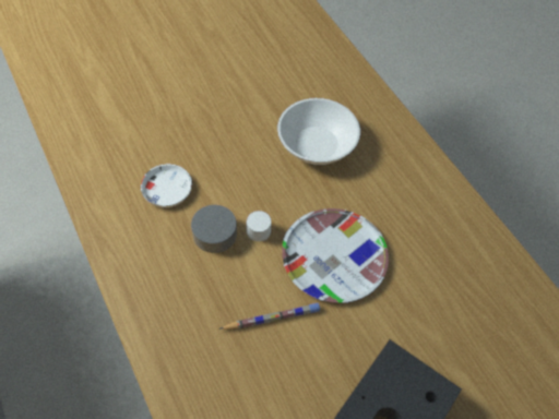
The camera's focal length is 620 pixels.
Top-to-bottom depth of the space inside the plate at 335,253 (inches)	0.3 inches
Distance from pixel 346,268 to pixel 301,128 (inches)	9.6 inches
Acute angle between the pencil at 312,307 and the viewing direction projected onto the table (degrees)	74 deg
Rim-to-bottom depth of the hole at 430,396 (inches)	0.9 inches
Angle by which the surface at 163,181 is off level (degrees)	0 deg
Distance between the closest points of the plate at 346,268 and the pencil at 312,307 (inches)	0.2 inches
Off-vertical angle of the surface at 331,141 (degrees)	89 deg
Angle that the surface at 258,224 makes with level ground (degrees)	1 deg
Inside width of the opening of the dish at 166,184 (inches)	2.7 inches
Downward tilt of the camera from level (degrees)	57 deg
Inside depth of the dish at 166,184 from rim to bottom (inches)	0.4 inches
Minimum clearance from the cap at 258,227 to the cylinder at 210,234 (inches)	0.6 inches
